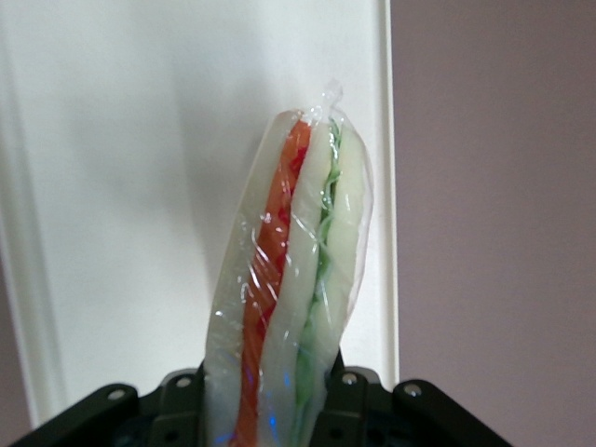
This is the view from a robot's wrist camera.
Query: As seen in the photo, which lies farther from the camera: the sandwich located at (298, 279) or the spot at pixel (160, 251)? Answer in JSON.
Result: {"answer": "spot at pixel (160, 251)"}
Query: Check if the spot at pixel (101, 101) is closer to camera than the spot at pixel (470, 338). Answer in JSON.
Result: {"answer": true}
Query: How far away from the viewer does the tray located at (140, 187) sit, in cm? Answer in JSON.
Result: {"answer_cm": 24.7}
Query: How far is the spot at pixel (405, 254) from where the picture was taken, in cm? Answer in JSON.
Result: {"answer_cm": 26.9}
Query: How far do you reckon the tray located at (140, 187) is from the sandwich located at (298, 279), in cm? Answer in JSON.
Result: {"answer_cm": 16.8}
Query: Measure the straight-line distance from the spot at pixel (160, 251) to the spot at pixel (405, 254). Measure in cm. Answer in JSON.
Result: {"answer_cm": 17.9}
Query: Can you tell if the spot at pixel (87, 390) is more than 21 centimetres away from the camera? Answer in JSON.
Result: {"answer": true}
